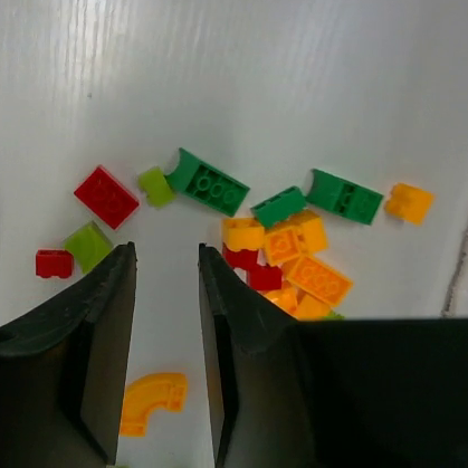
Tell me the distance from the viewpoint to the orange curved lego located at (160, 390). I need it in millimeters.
Around 218 millimeters.
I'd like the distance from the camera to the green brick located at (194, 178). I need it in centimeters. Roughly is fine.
18 centimeters or so.
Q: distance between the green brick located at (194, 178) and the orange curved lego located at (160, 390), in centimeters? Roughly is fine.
Somewhere around 11 centimeters.
